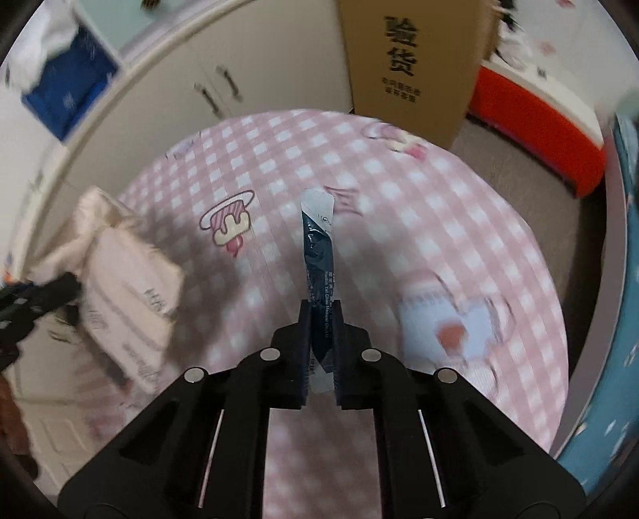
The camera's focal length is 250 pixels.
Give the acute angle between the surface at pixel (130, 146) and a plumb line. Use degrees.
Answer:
1
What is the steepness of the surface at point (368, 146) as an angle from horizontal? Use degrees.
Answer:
0
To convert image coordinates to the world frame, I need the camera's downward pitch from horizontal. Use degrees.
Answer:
71
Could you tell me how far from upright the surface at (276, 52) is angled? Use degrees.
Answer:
1
